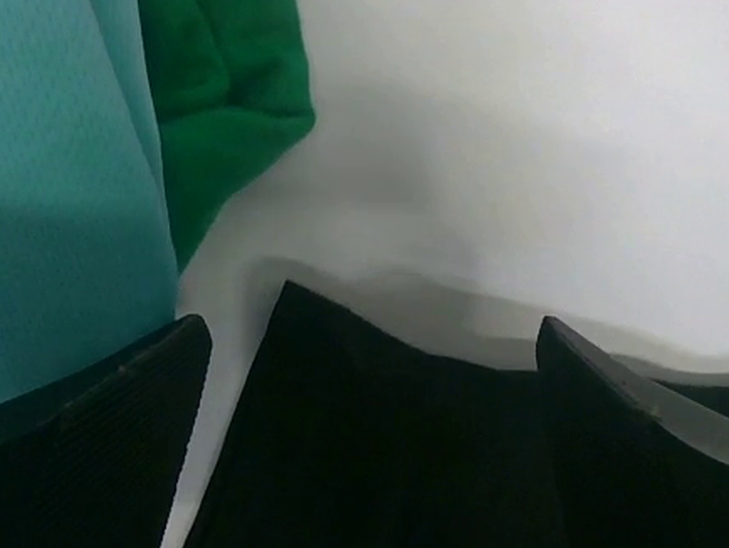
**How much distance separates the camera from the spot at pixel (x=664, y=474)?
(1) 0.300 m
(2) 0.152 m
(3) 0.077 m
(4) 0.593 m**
(3)

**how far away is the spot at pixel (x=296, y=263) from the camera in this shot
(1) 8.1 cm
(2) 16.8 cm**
(2)

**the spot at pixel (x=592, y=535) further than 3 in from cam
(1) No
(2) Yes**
(2)

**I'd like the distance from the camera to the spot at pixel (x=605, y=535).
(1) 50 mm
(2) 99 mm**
(2)

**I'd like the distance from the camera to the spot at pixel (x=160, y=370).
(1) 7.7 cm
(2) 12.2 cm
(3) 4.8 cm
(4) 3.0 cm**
(2)

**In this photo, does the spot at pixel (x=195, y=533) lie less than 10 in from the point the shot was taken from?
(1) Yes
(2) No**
(1)

